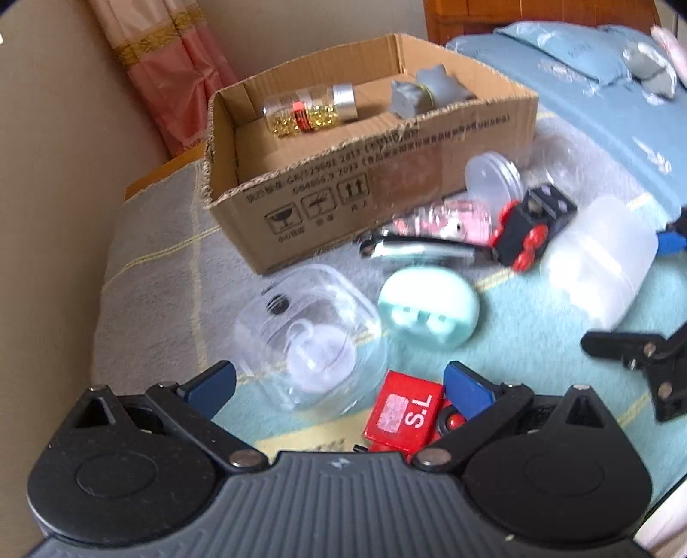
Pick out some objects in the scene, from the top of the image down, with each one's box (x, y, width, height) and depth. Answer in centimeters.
cardboard box: [202, 35, 336, 238], 18.7 cm
gold glitter bottle: [263, 83, 95, 54], 27.5 cm
clear plastic container: [465, 135, 119, 91], 18.4 cm
clear plastic lid: [465, 152, 60, 75], 18.5 cm
black red toy: [489, 184, 88, 89], 16.1 cm
clear plastic container: [233, 264, 154, 156], 19.8 cm
mint green round case: [378, 266, 101, 83], 17.1 cm
red toy block: [364, 371, 80, 83], 14.0 cm

